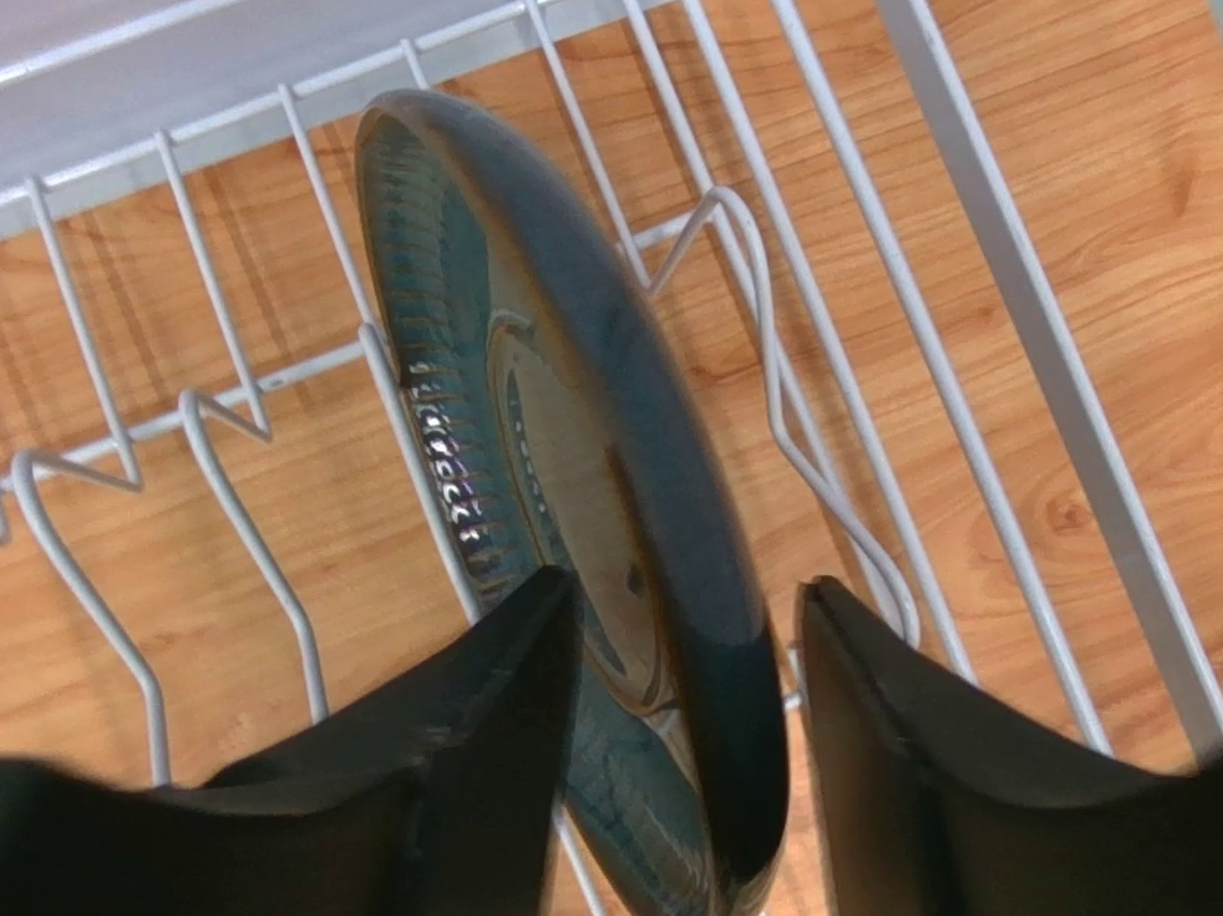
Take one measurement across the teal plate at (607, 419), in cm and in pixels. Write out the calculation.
True size: about 11.3 cm
Edges: (396, 91), (764, 903)
Apparent size = sqrt((764 - 396)^2 + (903 - 91)^2) = 891 px
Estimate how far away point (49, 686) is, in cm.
21.6
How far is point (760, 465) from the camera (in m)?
0.227
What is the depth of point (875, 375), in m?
0.229
